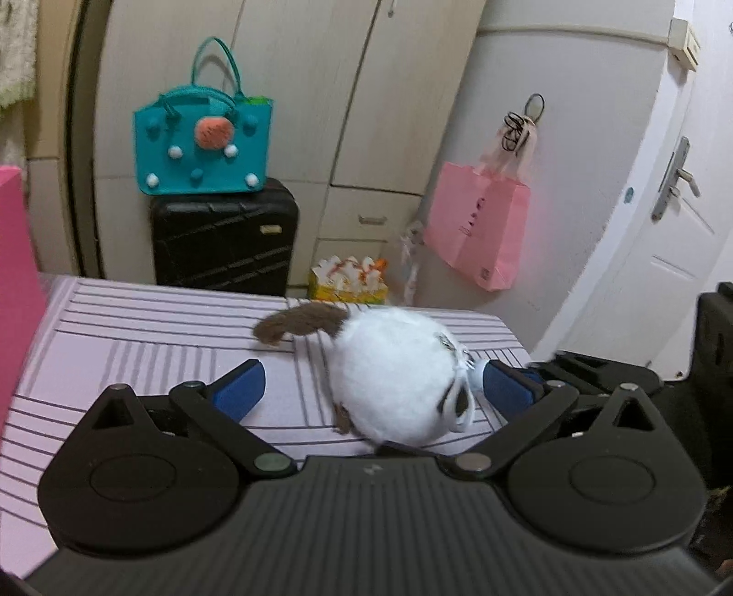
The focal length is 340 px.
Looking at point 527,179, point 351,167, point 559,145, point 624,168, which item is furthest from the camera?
point 351,167

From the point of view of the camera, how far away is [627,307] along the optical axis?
748 mm

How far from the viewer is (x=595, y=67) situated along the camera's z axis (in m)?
0.523

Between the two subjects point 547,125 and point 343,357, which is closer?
point 343,357

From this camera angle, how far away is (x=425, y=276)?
1.140 m

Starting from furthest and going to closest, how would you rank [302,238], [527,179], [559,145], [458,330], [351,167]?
1. [302,238]
2. [351,167]
3. [527,179]
4. [559,145]
5. [458,330]

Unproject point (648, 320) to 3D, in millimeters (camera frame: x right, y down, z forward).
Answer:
(919, 123, 844)

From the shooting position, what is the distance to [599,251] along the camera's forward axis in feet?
1.932

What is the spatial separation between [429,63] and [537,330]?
0.811 metres

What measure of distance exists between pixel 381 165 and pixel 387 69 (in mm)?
306

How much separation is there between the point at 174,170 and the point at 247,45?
14.45 inches

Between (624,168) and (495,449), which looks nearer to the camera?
(495,449)

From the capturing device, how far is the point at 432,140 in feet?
3.392

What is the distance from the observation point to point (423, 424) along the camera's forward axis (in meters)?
0.157

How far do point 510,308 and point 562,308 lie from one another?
0.155 metres

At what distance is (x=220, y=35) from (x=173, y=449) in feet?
2.944

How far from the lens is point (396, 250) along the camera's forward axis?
116.7 centimetres

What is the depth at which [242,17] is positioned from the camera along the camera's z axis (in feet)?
1.967

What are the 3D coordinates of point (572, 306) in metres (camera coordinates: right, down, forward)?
(0.451, 0.053, 0.666)

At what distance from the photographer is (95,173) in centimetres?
64.7

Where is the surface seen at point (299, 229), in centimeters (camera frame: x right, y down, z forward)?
(-22.0, -16.7, 104.5)

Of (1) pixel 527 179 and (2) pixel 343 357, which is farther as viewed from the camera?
(1) pixel 527 179

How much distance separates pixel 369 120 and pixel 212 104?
1.587 ft
